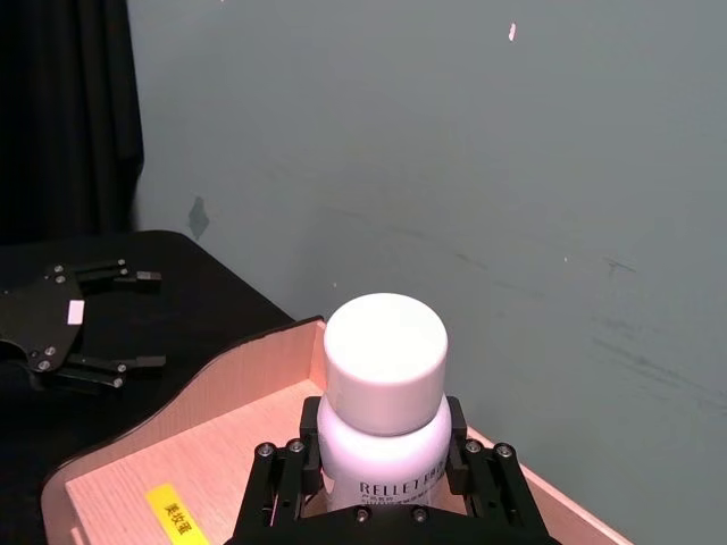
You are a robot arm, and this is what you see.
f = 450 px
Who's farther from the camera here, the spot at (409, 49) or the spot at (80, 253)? The spot at (80, 253)
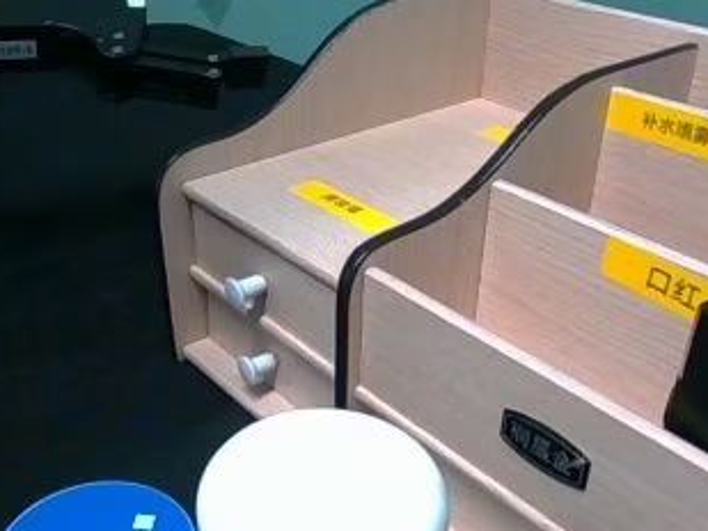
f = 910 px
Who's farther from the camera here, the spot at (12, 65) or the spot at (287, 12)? The spot at (287, 12)
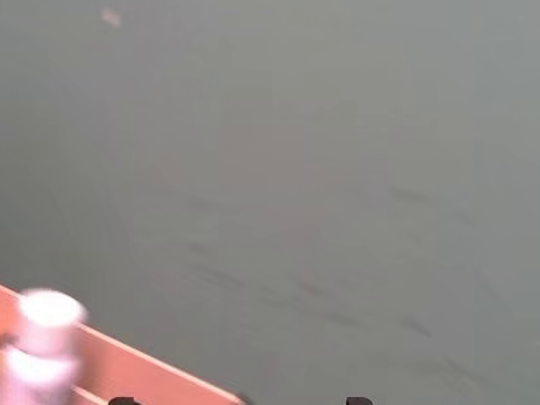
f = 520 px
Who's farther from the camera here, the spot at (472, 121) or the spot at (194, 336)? The spot at (194, 336)
